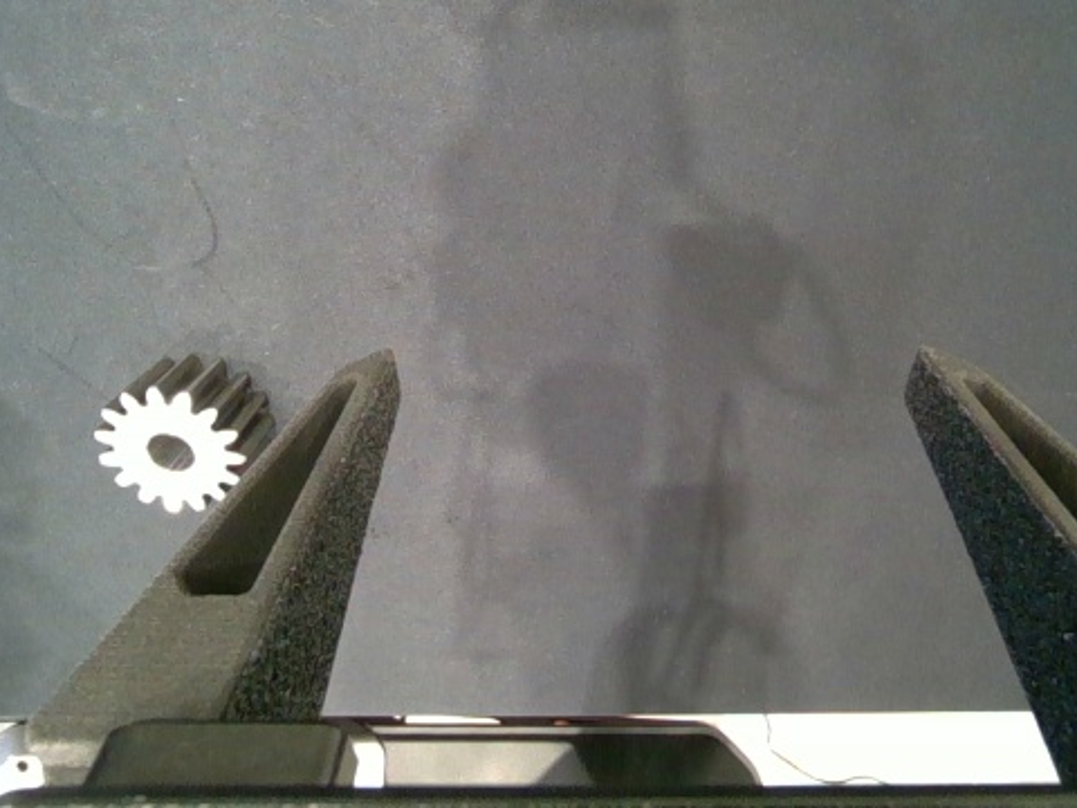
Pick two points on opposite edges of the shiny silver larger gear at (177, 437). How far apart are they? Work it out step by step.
Actual size ≈ 5.4 cm
Opposite edges: (129, 486), (240, 375)
Apparent size = √((240 - 129)² + (486 - 375)²) = 157 px
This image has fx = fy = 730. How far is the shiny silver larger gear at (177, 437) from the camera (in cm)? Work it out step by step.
Depth = focal length · actual size / apparent size = 730 · 5.4 / 157 = 25.1 cm
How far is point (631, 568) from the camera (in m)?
0.32
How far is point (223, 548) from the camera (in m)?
0.08
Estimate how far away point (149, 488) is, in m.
0.26
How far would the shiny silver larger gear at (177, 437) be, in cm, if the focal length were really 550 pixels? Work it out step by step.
Depth = focal length · actual size / apparent size = 550 · 5.4 / 157 = 18.9 cm
